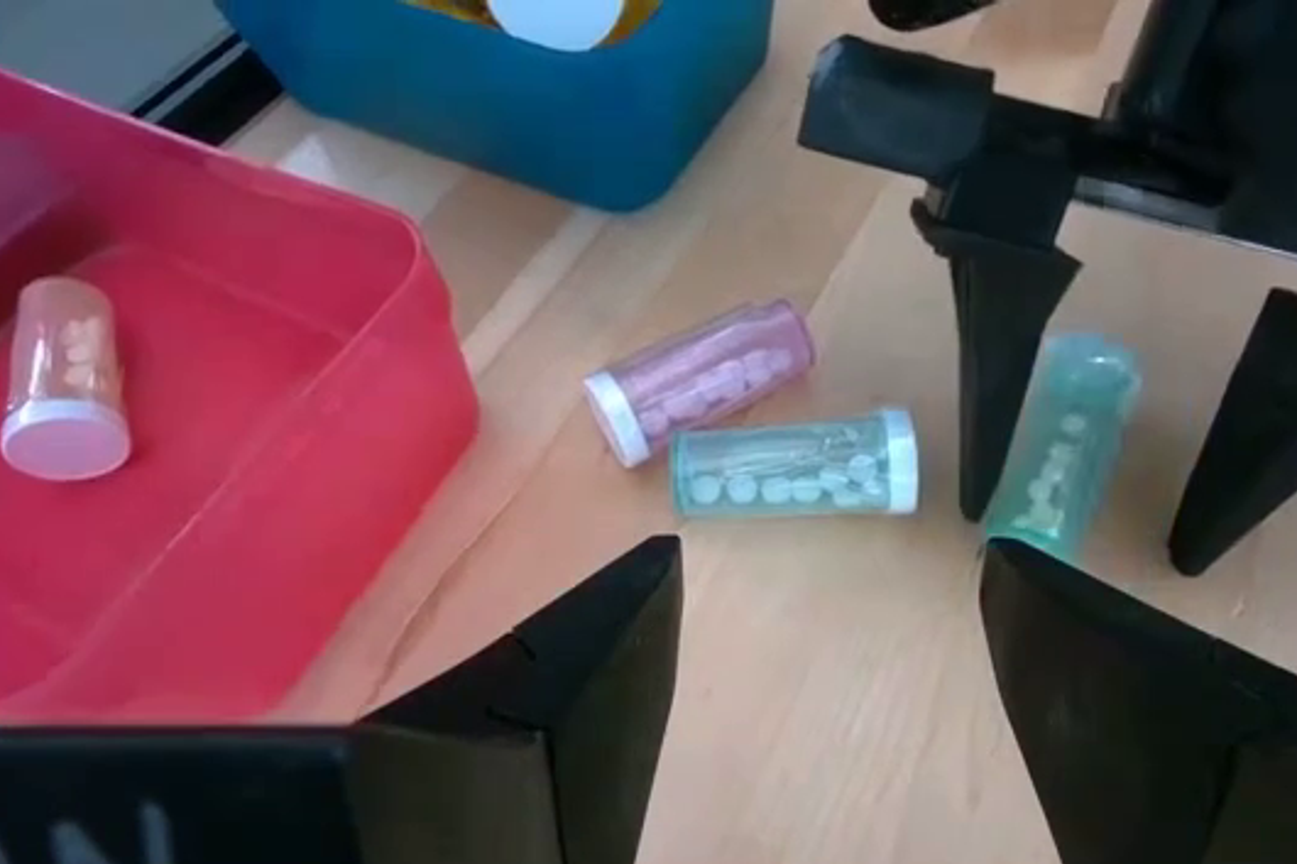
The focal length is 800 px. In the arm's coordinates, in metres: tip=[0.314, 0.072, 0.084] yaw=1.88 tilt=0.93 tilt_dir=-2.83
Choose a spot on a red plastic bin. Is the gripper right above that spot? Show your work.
Red plastic bin: pixel (167, 576)
Going straight down, the gripper lands at: (805, 748)
Error right in the picture ≈ -0.120 m
Error up in the picture ≈ 0.017 m
Picture right, in the arm's axes = (cos(yaw), sin(yaw)) = (cos(1.88), sin(1.88)) = (-0.304, 0.953)
Picture up, in the arm's axes = (-sin(yaw), cos(yaw)) = (-0.953, -0.304)
Move = error right × picture right + error up × picture up = -0.120 × (-0.304, 0.953) + 0.017 × (-0.953, -0.304) = (0.020, -0.120) m
Target = tip + move = (0.314, 0.072) + (0.020, -0.120) = (0.334, -0.048) m
Distance to move = √(0.020² + (-0.120)²) = 0.122 m
Lined up (within 0.02 m)? 0.122 ≥ 0.02, so no
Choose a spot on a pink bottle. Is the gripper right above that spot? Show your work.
Pink bottle: pixel (715, 368)
Going straight down, the gripper lands at: (805, 748)
Error right in the picture ≈ -0.022 m
Error up in the picture ≈ 0.095 m
Picture right, in the arm's axes = (cos(yaw), sin(yaw)) = (cos(1.88), sin(1.88)) = (-0.304, 0.953)
Picture up, in the arm's axes = (-sin(yaw), cos(yaw)) = (-0.953, -0.304)
Move = error right × picture right + error up × picture up = -0.022 × (-0.304, 0.953) + 0.095 × (-0.953, -0.304) = (-0.084, -0.050) m
Target = tip + move = (0.314, 0.072) + (-0.084, -0.050) = (0.230, 0.022) m
Distance to move = √((-0.084)² + (-0.050)²) = 0.098 m
Lined up (within 0.02 m)? 0.098 ≥ 0.02, so no
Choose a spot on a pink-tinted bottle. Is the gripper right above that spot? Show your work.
Pink-tinted bottle: pixel (62, 427)
Going straight down, the gripper lands at: (805, 748)
Error right in the picture ≈ -0.201 m
Error up in the picture ≈ 0.080 m
Picture right, in the arm's axes = (cos(yaw), sin(yaw)) = (cos(1.88), sin(1.88)) = (-0.304, 0.953)
Picture up, in the arm's axes = (-sin(yaw), cos(yaw)) = (-0.953, -0.304)
Move = error right × picture right + error up × picture up = -0.201 × (-0.304, 0.953) + 0.080 × (-0.953, -0.304) = (-0.015, -0.216) m
Target = tip + move = (0.314, 0.072) + (-0.015, -0.216) = (0.299, -0.144) m
Distance to move = √((-0.015)² + (-0.216)²) = 0.217 m
Lined up (within 0.02 m)? 0.217 ≥ 0.02, so no
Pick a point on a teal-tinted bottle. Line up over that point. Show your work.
Teal-tinted bottle: pixel (1085, 383)
Going straight down, the gripper lands at: (805, 748)
Error right in the picture ≈ 0.083 m
Error up in the picture ≈ 0.094 m
Picture right, in the arm's axes = (cos(yaw), sin(yaw)) = (cos(1.88), sin(1.88)) = (-0.304, 0.953)
Picture up, in the arm's axes = (-sin(yaw), cos(yaw)) = (-0.953, -0.304)
Move = error right × picture right + error up × picture up = 0.083 × (-0.304, 0.953) + 0.094 × (-0.953, -0.304) = (-0.115, 0.051) m
Target = tip + move = (0.314, 0.072) + (-0.115, 0.051) = (0.199, 0.123) m
Distance to move = √((-0.115)² + 0.051²) = 0.126 m
Lined up to begin with (within 0.02 m)? 0.126 ≥ 0.02, so no
